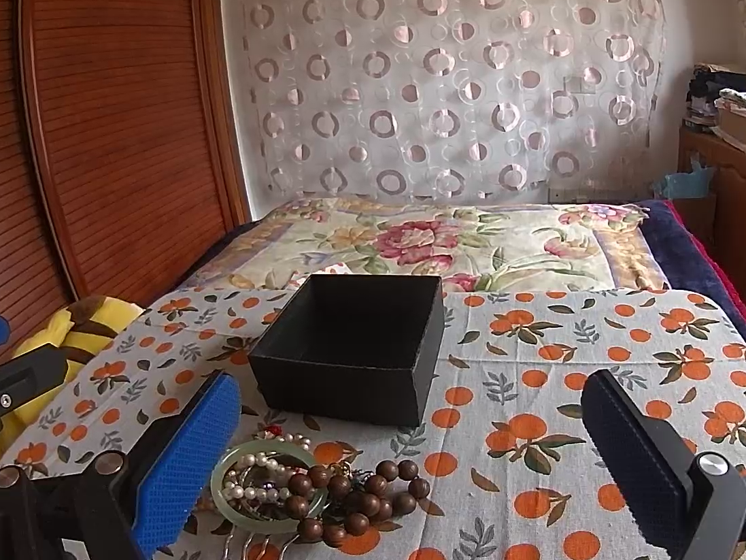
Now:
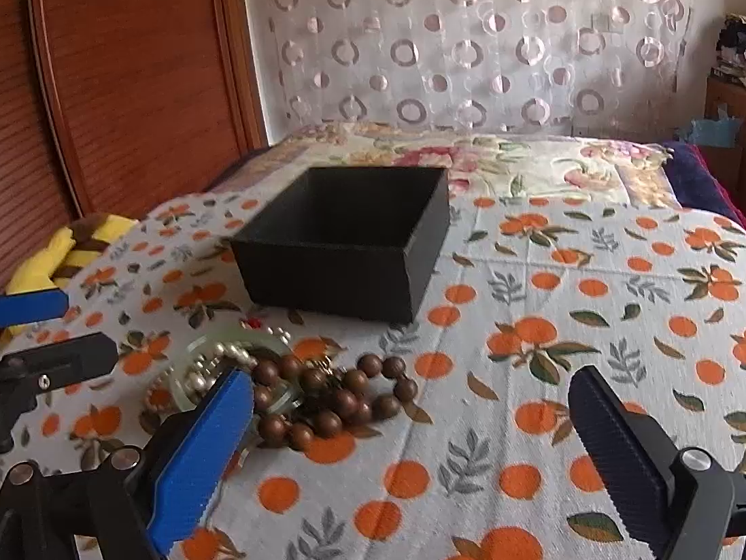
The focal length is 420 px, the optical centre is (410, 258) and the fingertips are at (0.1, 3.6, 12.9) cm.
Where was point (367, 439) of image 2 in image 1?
[390, 531]
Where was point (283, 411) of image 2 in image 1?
[317, 513]
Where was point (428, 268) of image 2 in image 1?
[429, 373]
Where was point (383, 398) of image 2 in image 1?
[401, 496]
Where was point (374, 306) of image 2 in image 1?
[384, 414]
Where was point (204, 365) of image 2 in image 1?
[238, 474]
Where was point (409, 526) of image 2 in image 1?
out of view
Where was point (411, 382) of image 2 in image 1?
[424, 482]
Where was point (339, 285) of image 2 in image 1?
[352, 397]
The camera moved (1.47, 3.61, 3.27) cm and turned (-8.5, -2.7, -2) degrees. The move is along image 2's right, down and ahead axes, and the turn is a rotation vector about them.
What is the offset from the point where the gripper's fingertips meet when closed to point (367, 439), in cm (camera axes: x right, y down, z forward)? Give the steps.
Same point in image 1: (390, 531)
Lens distortion: too large to triangulate
Depth ~ 19.8 cm
Right of the camera ~ -2.2 cm
Down from the camera ~ 9.1 cm
From the fingertips = (right, down, depth) - fingertips = (-2.2, 9.1, 19.8) - (0.1, 3.6, 12.9) = (-2.3, 5.5, 6.9) cm
Between the fingers? no
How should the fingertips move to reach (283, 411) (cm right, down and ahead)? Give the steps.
Same point in image 1: (317, 513)
Lens distortion: too large to triangulate
Depth ~ 19.1 cm
Right of the camera ~ -6.3 cm
Down from the camera ~ 7.5 cm
From the fingertips = (right, down, depth) - fingertips = (-6.3, 7.5, 19.1) - (0.1, 3.6, 12.9) = (-6.4, 3.9, 6.2) cm
Between the fingers? no
